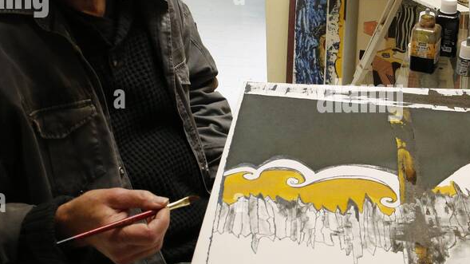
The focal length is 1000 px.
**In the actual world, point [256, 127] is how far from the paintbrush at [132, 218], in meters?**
0.23 meters

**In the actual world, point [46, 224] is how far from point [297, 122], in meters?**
0.34 meters

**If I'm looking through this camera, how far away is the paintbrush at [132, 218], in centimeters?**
110 centimeters

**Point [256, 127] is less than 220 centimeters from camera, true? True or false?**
true

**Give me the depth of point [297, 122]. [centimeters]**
128 centimeters

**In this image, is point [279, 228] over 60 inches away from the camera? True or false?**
false

